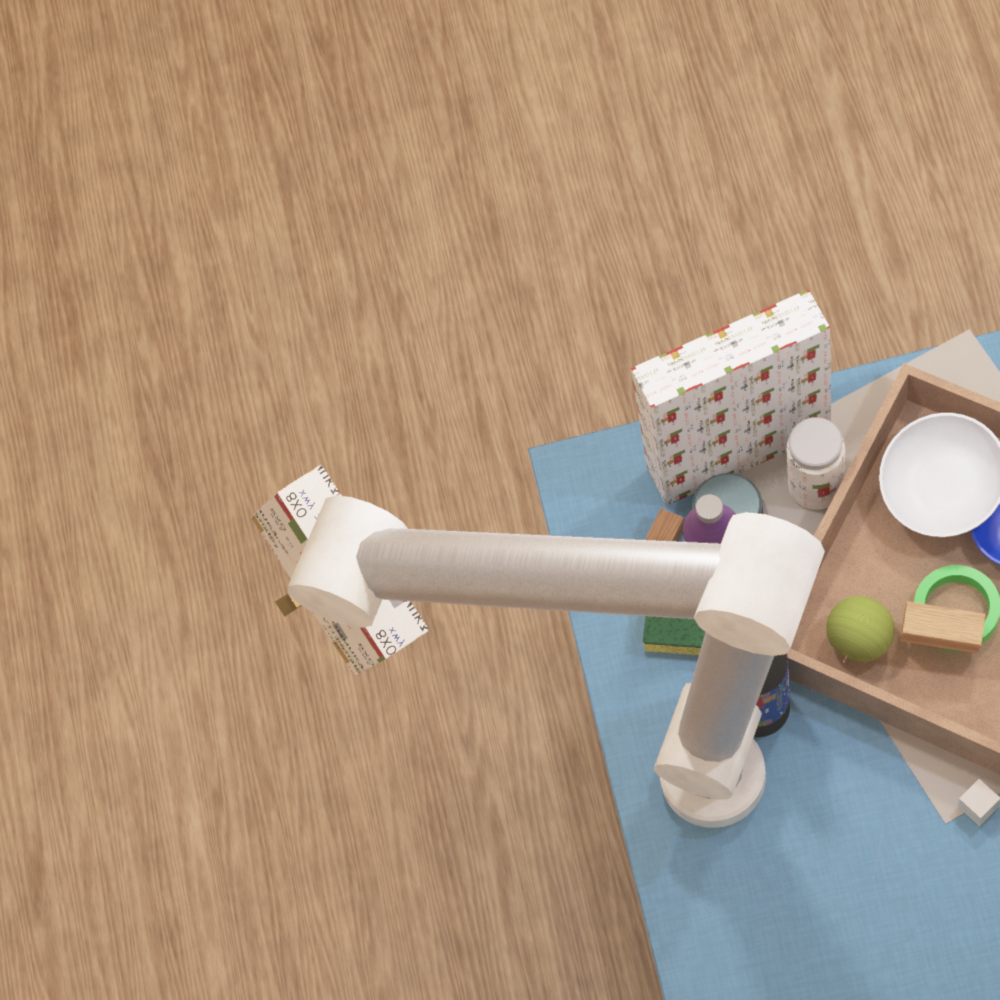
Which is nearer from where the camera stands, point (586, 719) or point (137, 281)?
point (586, 719)

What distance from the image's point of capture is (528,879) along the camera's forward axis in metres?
3.739

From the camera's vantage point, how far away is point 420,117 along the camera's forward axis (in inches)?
168.12

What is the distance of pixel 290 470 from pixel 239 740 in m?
0.440

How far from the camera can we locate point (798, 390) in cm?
306.4

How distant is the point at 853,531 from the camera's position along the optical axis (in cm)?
315.0

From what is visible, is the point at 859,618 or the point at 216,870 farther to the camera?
the point at 216,870

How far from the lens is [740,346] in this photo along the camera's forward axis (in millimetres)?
2957

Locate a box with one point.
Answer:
(733, 395)

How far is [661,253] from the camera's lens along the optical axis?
411.7 cm

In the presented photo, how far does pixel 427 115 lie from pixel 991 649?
1.603m

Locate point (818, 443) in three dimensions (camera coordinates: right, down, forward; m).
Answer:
(0.373, -0.066, 3.062)

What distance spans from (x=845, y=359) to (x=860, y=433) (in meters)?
0.818

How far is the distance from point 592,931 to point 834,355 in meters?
0.968

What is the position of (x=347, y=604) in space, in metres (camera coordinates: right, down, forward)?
(-0.150, 0.103, 2.577)

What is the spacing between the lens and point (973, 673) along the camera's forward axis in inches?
120.53

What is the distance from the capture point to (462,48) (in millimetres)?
4314

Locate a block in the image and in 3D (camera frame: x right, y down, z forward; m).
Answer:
[942,627], at (0.509, 0.147, 3.009)

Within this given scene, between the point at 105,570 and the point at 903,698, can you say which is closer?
the point at 903,698
